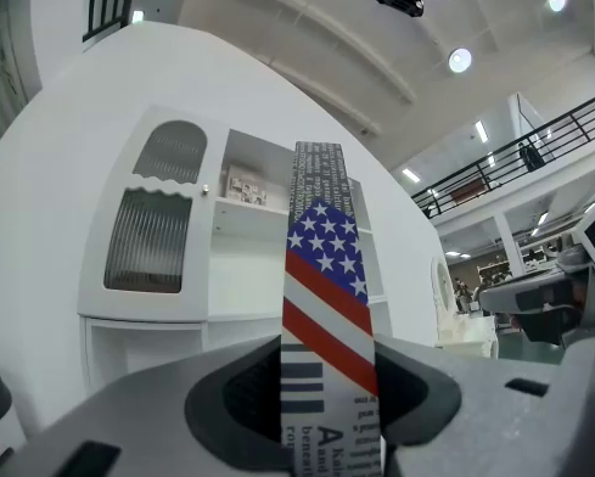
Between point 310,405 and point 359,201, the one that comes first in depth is point 310,405.
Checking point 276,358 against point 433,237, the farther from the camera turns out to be point 433,237.
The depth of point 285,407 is 62 millimetres.
